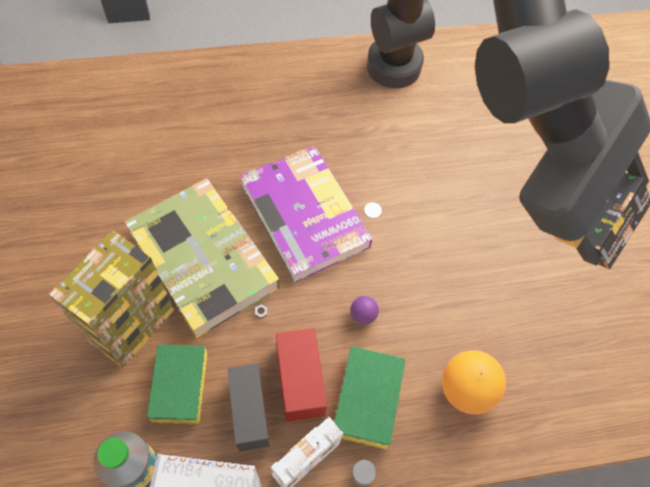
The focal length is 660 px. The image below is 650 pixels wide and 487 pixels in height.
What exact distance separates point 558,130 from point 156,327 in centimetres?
58.0

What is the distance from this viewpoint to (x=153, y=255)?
0.92m

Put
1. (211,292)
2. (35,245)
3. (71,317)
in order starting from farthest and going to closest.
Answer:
(35,245)
(211,292)
(71,317)

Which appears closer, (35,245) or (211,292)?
(211,292)

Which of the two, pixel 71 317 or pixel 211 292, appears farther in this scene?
pixel 211 292

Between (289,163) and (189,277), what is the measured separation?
23.5 centimetres

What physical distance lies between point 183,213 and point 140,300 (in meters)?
0.18

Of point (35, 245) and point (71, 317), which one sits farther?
point (35, 245)

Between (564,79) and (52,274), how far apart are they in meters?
0.73

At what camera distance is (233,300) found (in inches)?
35.10

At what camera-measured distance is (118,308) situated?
76.9 centimetres

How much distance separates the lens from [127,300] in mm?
776

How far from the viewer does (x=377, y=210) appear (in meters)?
1.00

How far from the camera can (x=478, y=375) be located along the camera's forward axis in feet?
2.69

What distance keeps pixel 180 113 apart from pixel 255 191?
0.683 feet

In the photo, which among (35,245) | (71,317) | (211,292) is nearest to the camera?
(71,317)

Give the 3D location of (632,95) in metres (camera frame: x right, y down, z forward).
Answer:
(0.283, -0.137, 0.610)

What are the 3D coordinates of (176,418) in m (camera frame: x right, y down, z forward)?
(-0.184, 0.218, 0.826)

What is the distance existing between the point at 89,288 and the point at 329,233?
346mm

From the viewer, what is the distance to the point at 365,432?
82.4 cm

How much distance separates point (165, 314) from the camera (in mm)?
901

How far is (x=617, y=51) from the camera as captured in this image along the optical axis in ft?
3.85

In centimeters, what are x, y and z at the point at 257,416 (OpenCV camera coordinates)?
(-8.1, 21.0, 80.3)
